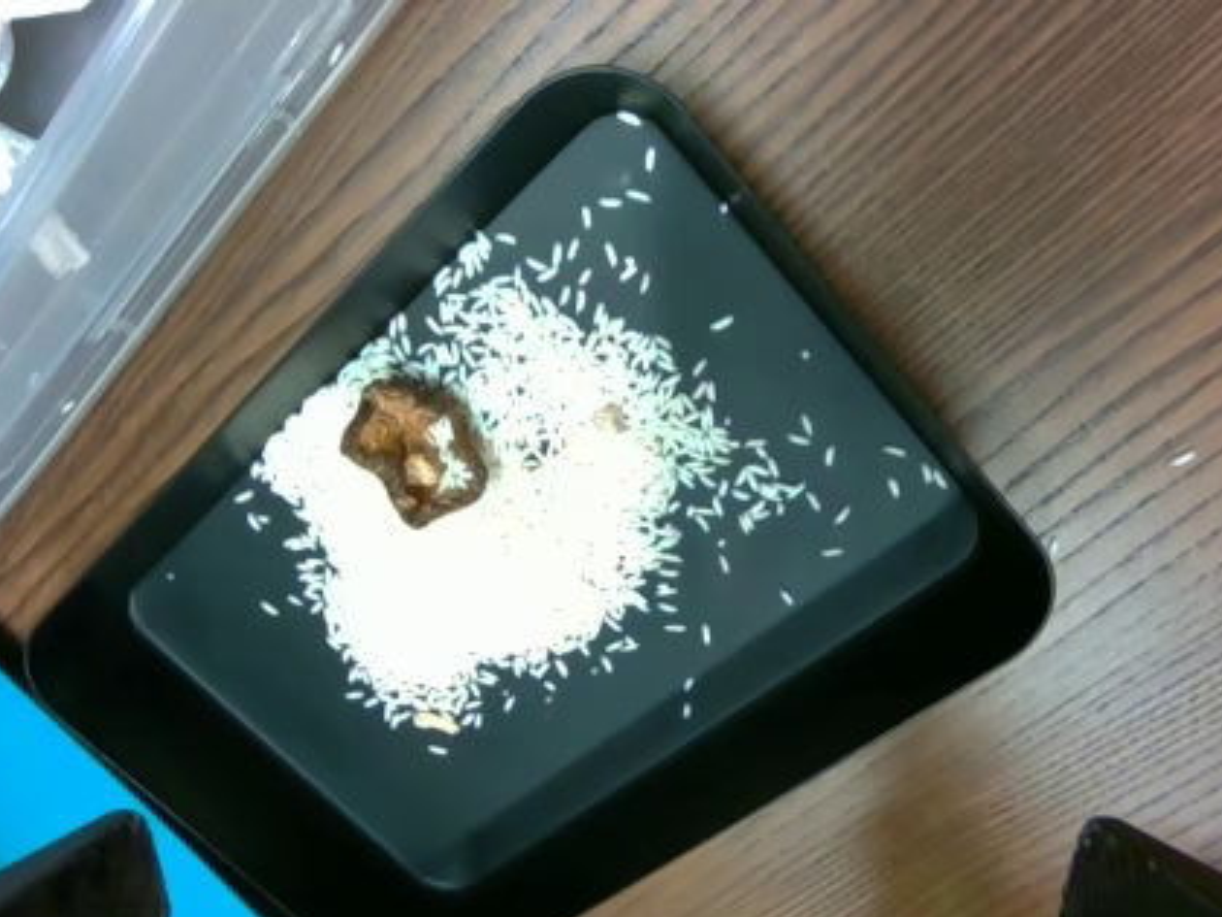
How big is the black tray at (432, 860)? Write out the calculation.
Actual size ≈ 27.1 cm
Edges: (198, 844), (846, 313)
Size in pixels = √((846 - 198)² + (844 - 313)²) = 838 px
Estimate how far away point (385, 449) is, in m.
0.269
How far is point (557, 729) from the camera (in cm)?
32.7
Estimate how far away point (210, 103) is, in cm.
23.5
